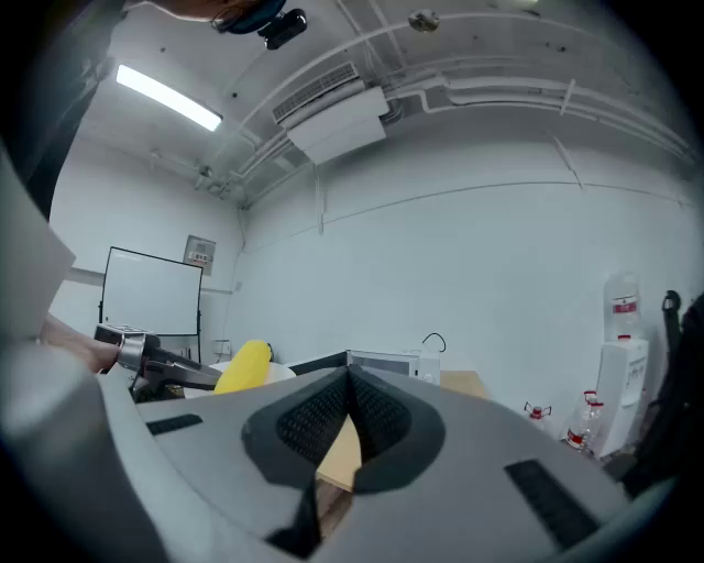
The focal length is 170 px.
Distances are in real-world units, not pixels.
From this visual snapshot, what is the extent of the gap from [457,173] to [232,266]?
3088 mm

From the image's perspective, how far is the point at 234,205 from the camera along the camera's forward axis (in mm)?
2354

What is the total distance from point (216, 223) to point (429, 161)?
2951mm

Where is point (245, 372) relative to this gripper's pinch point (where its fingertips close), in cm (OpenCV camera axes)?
(-12.6, 6.1, 6.8)

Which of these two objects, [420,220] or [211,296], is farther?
[211,296]

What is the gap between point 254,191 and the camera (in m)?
2.281

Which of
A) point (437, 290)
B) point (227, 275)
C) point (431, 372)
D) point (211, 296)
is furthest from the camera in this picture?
point (227, 275)

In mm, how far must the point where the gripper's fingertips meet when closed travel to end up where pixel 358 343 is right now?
1254

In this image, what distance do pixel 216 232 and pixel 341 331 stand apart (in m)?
2.445

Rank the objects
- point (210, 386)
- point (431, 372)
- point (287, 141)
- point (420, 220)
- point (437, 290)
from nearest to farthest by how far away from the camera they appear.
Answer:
point (210, 386)
point (431, 372)
point (437, 290)
point (420, 220)
point (287, 141)

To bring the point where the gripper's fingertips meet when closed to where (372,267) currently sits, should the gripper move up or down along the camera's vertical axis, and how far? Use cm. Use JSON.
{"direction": "up", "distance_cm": 16.5}

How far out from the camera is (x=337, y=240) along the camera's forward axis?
1543 mm

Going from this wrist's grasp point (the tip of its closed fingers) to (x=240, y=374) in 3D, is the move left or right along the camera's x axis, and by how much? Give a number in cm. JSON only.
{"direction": "left", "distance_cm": 13.1}

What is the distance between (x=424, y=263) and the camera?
114.7 cm

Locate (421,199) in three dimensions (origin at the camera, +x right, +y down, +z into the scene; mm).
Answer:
(575, -671, 1221)

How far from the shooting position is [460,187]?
1.077 metres

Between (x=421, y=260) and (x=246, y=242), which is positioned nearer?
(x=421, y=260)

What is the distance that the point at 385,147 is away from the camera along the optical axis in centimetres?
147.8

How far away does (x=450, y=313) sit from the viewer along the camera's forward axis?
3.308 ft

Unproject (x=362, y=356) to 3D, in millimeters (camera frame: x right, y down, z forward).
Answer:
(49, 334, 699)

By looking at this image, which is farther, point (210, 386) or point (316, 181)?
point (316, 181)

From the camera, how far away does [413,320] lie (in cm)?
111.7

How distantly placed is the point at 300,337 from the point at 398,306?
999mm

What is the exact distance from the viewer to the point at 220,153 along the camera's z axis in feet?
4.856

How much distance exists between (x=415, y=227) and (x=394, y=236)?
0.182 meters

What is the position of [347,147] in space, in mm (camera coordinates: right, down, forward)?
(-45, -1359, 1422)

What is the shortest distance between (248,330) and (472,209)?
110.18 inches
